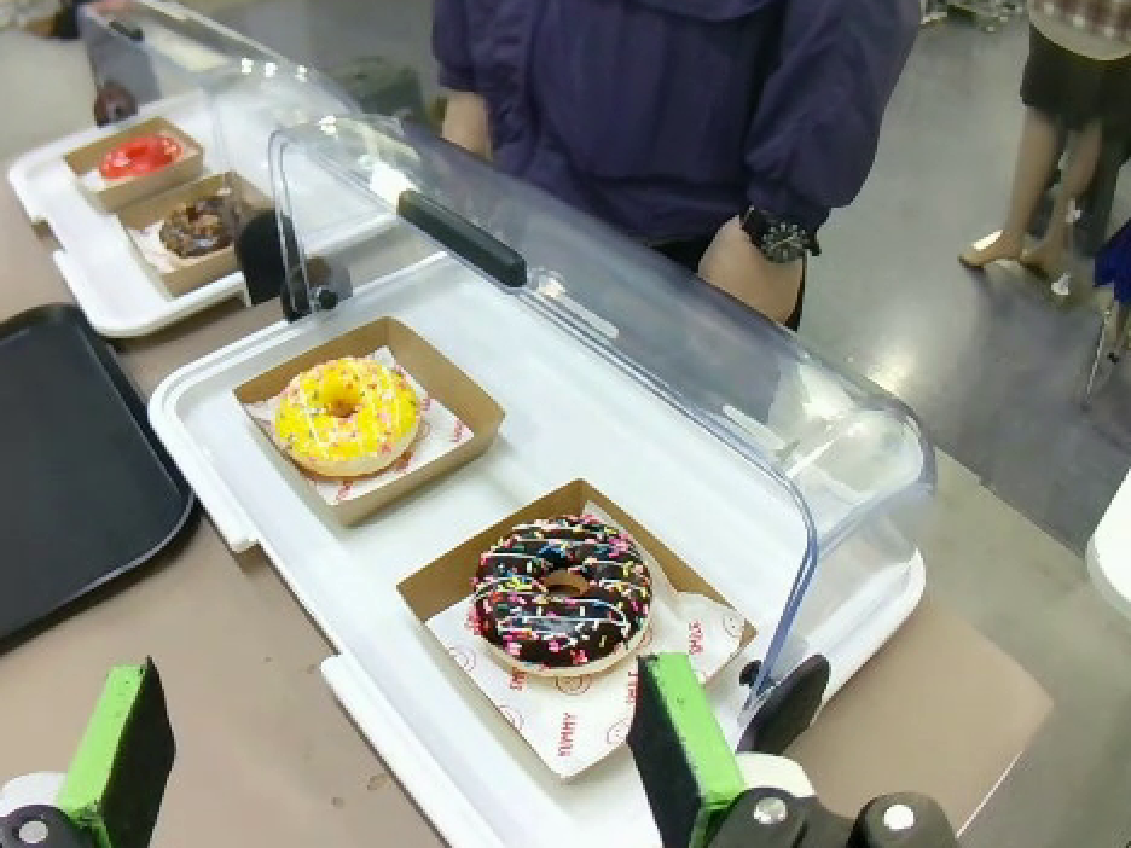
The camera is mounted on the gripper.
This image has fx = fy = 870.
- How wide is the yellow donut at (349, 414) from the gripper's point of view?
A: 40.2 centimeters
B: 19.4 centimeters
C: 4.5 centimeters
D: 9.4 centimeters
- D
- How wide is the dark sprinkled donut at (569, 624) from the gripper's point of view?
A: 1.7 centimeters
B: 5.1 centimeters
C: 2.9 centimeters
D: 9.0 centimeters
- D
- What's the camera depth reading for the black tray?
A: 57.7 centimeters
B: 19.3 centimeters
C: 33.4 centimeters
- A
